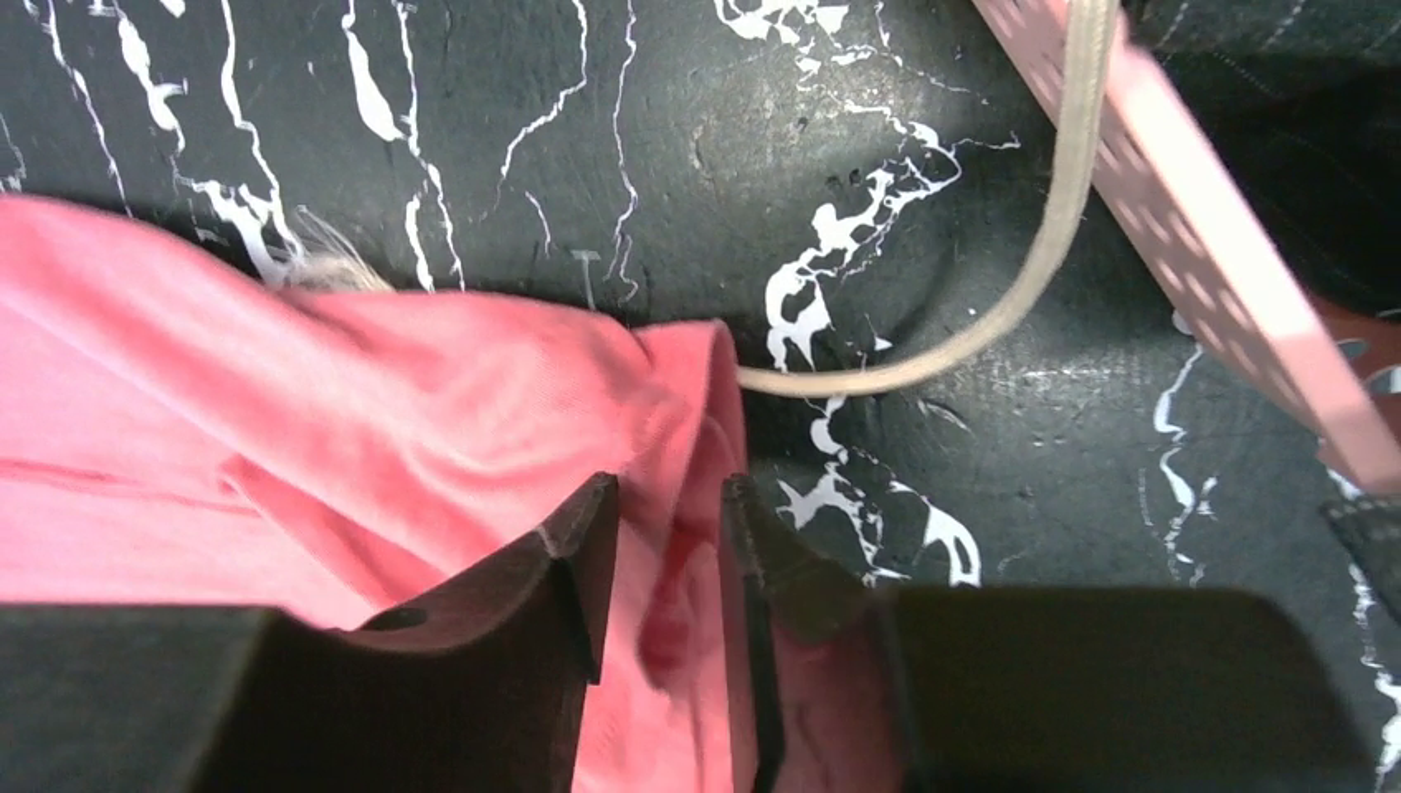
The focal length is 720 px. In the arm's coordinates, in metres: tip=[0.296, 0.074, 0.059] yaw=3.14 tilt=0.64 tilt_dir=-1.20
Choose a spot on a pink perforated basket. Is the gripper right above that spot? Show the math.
Pink perforated basket: at (1296, 346)
Where the gripper would land: (677, 471)
Offset right in the image ≈ 0.089 m
Offset up in the image ≈ 0.042 m
Image right, in the arm's axes = (cos(yaw), sin(yaw)) = (cos(3.14), sin(3.14)) = (-1.000, 0.002)
Image up, in the arm's axes = (-sin(yaw), cos(yaw)) = (-0.002, -1.000)
Move = offset right × image right + offset up × image up = 0.089 × (-1.000, 0.002) + 0.042 × (-0.002, -1.000) = (-0.089, -0.042) m
New position = tip + move = (0.296, 0.074) + (-0.089, -0.042) = (0.207, 0.032) m
Distance to move = √((-0.089)² + (-0.042)²) = 0.098 m
Lined up (within 0.02 m)? 0.098 ≥ 0.02, so no
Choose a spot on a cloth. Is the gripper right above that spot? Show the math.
Cloth: at (284, 450)
Where the gripper would land: (677, 471)
Offset right in the image ≈ -0.113 m
Offset up in the image ≈ -0.007 m (measured in the arm's xy plane; from this camera angle, the point appears above the landing spot)
Image right, in the arm's axes = (cos(yaw), sin(yaw)) = (cos(3.14), sin(3.14)) = (-1.000, 0.002)
Image up, in the arm's axes = (-sin(yaw), cos(yaw)) = (-0.002, -1.000)
Move = offset right × image right + offset up × image up = -0.113 × (-1.000, 0.002) + (-0.007) × (-0.002, -1.000) = (0.113, 0.007) m
New position = tip + move = (0.296, 0.074) + (0.113, 0.007) = (0.409, 0.081) m
Distance to move = √(0.113² + 0.007²) = 0.113 m
Lined up (within 0.02 m)? 0.113 ≥ 0.02, so no
